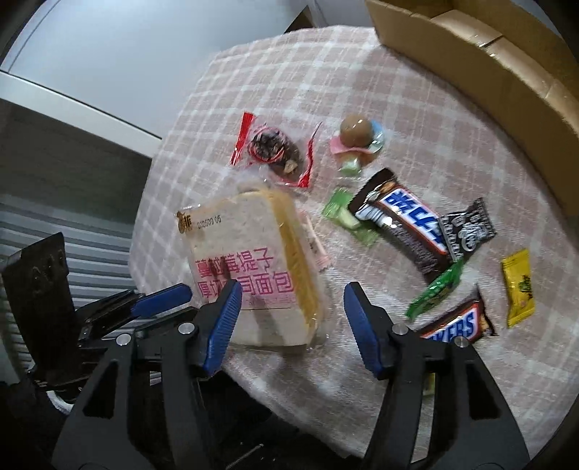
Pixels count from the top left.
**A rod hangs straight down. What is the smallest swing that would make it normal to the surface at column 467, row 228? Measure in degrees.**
17 deg

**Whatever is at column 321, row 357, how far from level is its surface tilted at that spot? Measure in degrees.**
0 deg

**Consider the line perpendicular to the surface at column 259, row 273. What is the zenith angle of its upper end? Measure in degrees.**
22 deg

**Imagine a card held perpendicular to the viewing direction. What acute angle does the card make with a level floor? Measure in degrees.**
30 deg

